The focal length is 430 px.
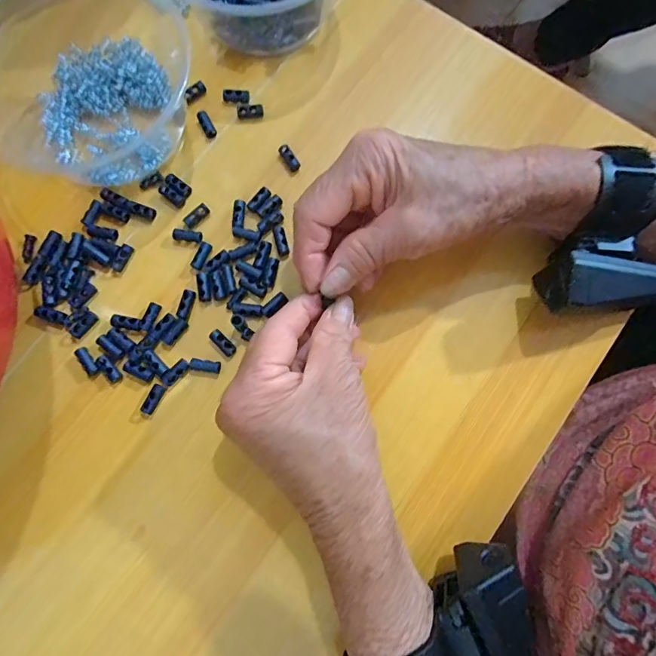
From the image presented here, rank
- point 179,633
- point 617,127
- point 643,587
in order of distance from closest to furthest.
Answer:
point 643,587, point 179,633, point 617,127

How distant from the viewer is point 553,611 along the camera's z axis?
0.235 metres

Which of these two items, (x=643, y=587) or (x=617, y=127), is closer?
(x=643, y=587)

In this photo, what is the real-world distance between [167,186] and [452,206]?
0.191m

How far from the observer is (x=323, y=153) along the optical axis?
0.995ft

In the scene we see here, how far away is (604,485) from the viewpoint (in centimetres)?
24.9

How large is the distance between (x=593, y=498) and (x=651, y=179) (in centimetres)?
18.1

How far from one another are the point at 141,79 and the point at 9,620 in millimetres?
346

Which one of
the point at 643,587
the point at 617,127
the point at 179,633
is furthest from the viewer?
the point at 617,127

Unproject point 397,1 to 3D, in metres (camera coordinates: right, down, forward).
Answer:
(0.053, -0.250, 0.331)

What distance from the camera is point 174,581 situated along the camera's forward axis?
25.0 centimetres

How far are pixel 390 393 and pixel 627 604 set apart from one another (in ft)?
0.497

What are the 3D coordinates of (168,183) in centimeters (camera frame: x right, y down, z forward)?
(-10.8, -9.8, 29.3)

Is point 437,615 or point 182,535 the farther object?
point 182,535

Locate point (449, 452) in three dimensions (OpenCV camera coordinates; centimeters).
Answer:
(7.6, 7.7, 26.9)

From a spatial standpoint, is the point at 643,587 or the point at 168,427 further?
the point at 168,427

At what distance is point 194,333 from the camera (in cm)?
27.7

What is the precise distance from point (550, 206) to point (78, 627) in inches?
13.87

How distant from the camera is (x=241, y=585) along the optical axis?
250 mm

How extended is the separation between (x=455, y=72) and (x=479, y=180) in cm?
16.9

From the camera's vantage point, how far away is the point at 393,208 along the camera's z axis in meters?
0.218

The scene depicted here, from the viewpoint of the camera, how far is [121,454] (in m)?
0.264

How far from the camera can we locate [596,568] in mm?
225
